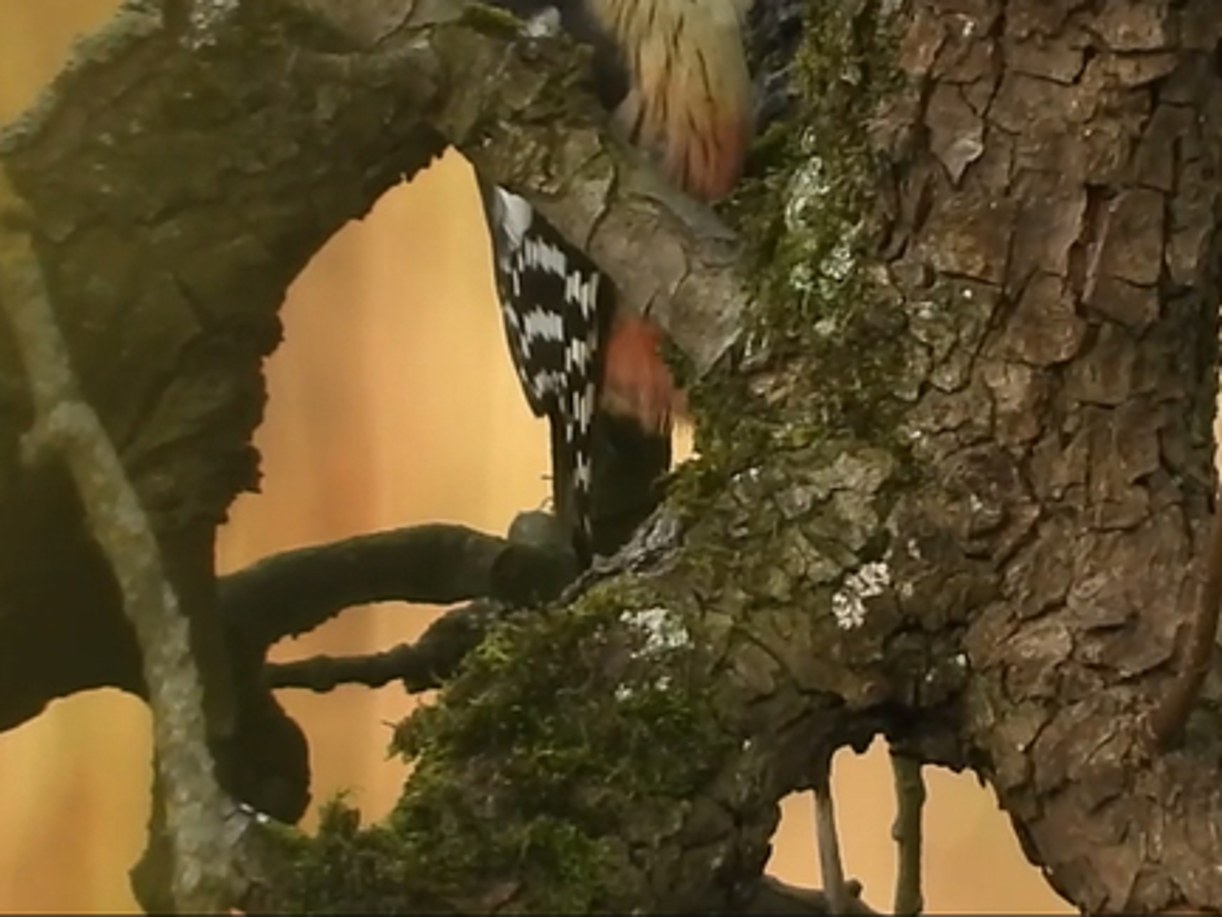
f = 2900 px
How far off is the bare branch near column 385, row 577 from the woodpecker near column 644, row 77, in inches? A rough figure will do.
approximately 5 inches

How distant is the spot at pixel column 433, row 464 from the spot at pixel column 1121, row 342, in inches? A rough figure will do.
approximately 9 inches

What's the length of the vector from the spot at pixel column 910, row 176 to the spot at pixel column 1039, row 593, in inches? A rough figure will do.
approximately 3 inches

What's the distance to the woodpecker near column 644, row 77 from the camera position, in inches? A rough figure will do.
approximately 28 inches

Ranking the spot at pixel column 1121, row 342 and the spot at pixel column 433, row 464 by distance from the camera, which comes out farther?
the spot at pixel column 433, row 464

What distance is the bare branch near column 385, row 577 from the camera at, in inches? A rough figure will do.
approximately 26 inches

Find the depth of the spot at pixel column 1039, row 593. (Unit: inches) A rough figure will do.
approximately 22 inches

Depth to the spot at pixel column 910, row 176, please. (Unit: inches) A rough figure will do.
approximately 23 inches

